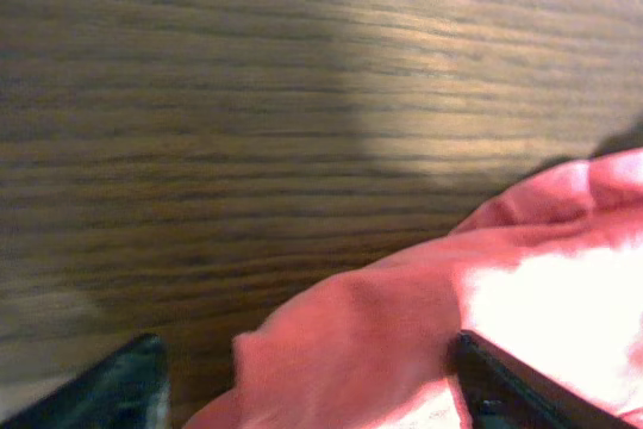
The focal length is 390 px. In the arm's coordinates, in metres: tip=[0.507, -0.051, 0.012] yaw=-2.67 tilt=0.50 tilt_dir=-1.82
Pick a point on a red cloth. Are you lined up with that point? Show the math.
Red cloth: pixel (364, 346)
Spot straight below the gripper: (303, 352)
Gap right in the picture ≈ 0.010 m
Gap up in the picture ≈ 0.005 m
Picture right, in the arm's axes = (cos(yaw), sin(yaw)) = (cos(-2.67), sin(-2.67)) = (-0.891, -0.454)
Picture up, in the arm's axes = (-sin(yaw), cos(yaw)) = (0.454, -0.891)
Move = gap right * picture right + gap up * picture up = 0.010 * (-0.891, -0.454) + 0.005 * (0.454, -0.891) = (-0.007, -0.009) m
New position = tip + move = (0.507, -0.051) + (-0.007, -0.009) = (0.500, -0.060) m
Length of the move = sqrt((-0.007)^2 + (-0.009)^2) = 0.011 m
Lined up (within 0.02 m)? 0.011 < 0.02, so yes
